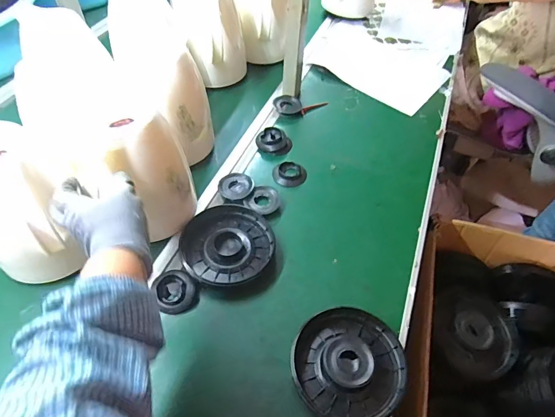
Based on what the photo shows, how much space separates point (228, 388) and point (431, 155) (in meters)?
0.561

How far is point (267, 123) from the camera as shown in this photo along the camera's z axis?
2.552 ft

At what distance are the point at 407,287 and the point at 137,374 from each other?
40.4cm

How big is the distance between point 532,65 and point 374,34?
17.00 inches

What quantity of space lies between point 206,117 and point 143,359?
0.463 meters

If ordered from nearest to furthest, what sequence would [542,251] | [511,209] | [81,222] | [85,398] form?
[85,398] < [81,222] < [542,251] < [511,209]

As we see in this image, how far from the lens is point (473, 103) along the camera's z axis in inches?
44.92

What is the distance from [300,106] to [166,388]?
0.582 meters

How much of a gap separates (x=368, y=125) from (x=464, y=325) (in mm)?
426

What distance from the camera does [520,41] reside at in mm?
996

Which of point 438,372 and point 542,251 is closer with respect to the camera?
point 438,372

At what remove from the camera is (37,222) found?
0.427 m

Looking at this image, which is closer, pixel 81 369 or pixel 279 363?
pixel 81 369

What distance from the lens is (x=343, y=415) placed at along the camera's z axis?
451 mm

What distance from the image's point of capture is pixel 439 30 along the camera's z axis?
1053mm

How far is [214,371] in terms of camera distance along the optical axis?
47.9 centimetres

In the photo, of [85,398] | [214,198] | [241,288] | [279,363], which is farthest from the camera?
[214,198]

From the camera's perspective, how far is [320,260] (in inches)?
22.68

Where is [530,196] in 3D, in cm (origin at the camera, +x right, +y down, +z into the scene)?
(119.1, -5.5, 178.9)

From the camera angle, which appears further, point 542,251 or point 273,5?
point 273,5

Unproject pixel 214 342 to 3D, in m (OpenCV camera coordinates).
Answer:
(-0.084, 0.179, 0.507)

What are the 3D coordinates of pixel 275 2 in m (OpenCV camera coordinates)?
(-0.005, -0.436, 0.807)

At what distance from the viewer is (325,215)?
64.7cm
